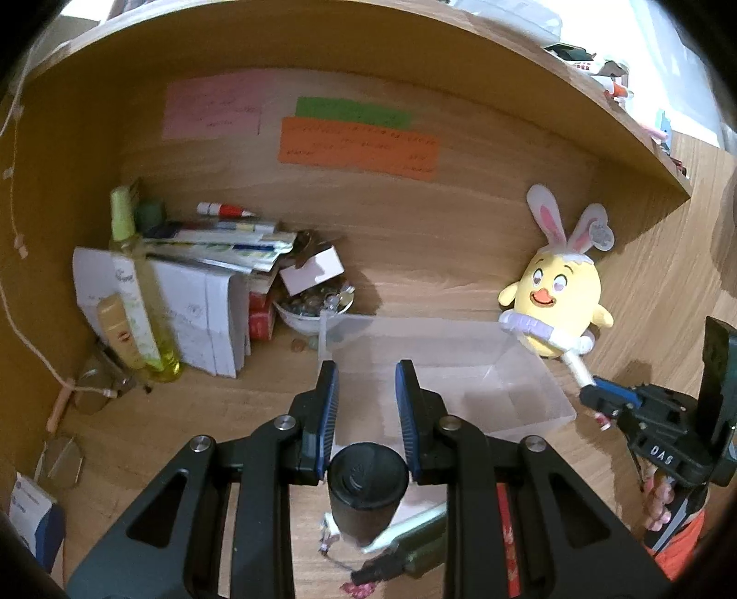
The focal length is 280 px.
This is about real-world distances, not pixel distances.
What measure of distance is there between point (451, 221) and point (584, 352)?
28.8 cm

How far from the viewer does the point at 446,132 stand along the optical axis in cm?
32.6

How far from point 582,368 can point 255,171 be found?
16.61 inches

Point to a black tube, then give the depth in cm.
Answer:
(366, 489), 7.4 cm

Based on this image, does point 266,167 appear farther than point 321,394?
Yes

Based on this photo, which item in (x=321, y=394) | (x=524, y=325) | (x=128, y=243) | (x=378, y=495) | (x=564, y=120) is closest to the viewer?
(x=378, y=495)

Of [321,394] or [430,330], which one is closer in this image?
[321,394]

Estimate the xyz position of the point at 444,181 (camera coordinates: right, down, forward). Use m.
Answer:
(0.108, -0.164, 0.366)

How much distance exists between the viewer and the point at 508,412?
1.006 ft

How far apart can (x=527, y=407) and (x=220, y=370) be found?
37.1 cm

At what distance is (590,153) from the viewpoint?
1.095 feet

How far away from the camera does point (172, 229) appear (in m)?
0.28

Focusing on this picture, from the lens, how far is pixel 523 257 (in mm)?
452

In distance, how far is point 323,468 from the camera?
0.07 m

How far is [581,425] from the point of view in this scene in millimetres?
288

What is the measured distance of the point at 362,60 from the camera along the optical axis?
216mm

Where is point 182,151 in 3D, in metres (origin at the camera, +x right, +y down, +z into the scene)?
(-0.251, -0.198, 0.284)

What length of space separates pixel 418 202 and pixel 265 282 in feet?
0.77
